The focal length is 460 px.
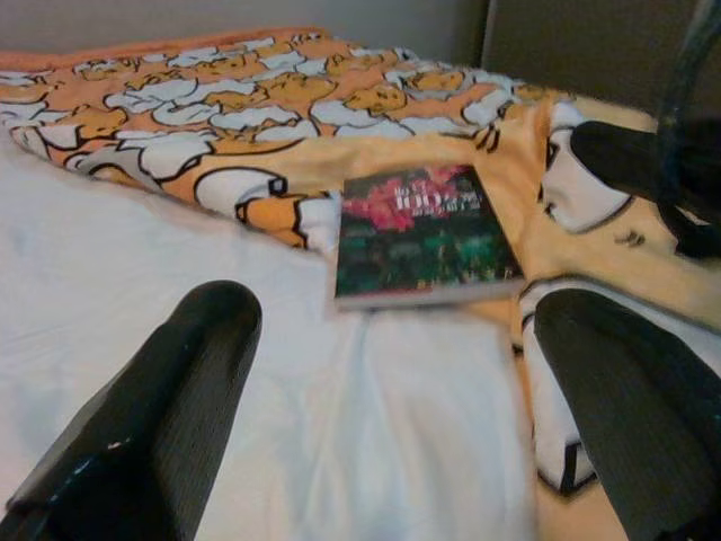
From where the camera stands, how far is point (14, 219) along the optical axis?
1.540 feet

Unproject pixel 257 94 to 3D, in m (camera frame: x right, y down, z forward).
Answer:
(-0.180, -0.301, 0.780)

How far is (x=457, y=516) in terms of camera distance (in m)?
0.238

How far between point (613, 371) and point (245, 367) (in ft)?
0.228

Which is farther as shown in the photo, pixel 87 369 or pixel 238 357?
pixel 87 369

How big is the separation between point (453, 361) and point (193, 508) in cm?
25.8

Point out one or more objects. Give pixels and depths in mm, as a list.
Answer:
- book [423,236]: 388 mm

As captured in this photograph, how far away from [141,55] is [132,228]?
711 millimetres

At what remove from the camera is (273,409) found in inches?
11.18

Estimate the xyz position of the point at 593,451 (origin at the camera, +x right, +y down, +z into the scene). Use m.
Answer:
(0.043, 0.034, 0.083)

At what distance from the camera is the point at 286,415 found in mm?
281

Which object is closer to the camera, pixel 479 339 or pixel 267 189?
pixel 479 339

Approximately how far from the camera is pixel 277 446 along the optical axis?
0.866ft

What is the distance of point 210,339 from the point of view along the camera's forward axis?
76 mm

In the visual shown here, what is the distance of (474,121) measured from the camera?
2.136 ft

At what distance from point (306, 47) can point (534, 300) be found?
0.911m

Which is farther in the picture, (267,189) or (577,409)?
(267,189)

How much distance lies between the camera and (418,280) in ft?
1.129
